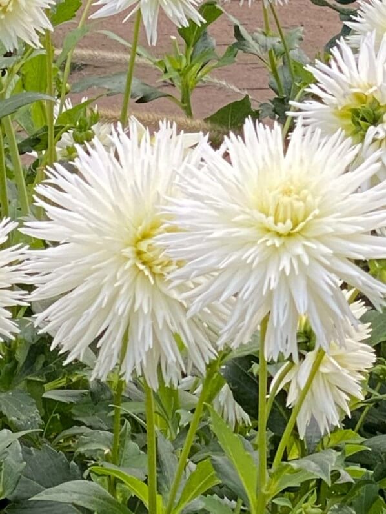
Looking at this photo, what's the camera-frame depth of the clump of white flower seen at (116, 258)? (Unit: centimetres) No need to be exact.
roughly 71 centimeters
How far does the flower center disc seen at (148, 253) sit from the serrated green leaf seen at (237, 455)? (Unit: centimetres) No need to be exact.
roughly 16 centimeters
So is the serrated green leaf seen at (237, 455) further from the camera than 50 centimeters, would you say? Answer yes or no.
yes
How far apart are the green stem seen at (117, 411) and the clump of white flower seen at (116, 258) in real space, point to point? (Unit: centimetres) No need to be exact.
roughly 23 centimeters
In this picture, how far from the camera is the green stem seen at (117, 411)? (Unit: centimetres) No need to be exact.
roughly 91 centimeters
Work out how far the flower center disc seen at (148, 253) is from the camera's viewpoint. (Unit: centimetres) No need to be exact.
roughly 71 centimeters
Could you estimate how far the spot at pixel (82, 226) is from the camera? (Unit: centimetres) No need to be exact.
roughly 71 centimeters
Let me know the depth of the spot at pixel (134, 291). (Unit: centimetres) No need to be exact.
roughly 71 centimeters
